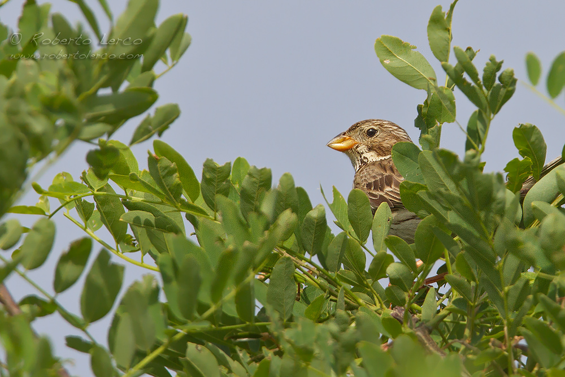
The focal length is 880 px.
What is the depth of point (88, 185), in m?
0.445
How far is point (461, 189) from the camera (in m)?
0.390
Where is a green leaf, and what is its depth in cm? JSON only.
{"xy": [100, 287], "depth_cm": 37.5}
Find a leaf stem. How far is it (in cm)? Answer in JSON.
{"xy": [109, 246], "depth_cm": 44.2}
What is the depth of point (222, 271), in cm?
37.8
